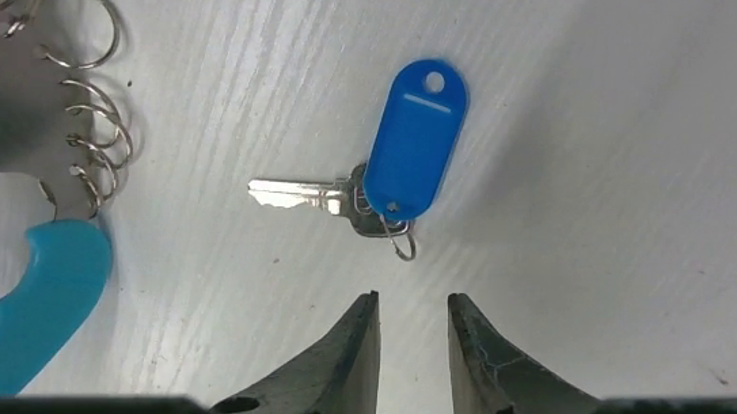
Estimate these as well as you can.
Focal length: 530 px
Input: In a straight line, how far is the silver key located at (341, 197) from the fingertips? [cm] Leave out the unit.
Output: 4.3
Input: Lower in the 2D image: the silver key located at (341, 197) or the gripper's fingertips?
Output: the gripper's fingertips
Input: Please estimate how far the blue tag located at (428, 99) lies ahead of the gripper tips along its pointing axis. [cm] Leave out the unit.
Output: 4.5
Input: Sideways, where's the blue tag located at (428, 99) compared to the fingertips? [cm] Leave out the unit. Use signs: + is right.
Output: 0.4
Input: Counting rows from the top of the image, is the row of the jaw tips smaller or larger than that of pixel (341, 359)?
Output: smaller
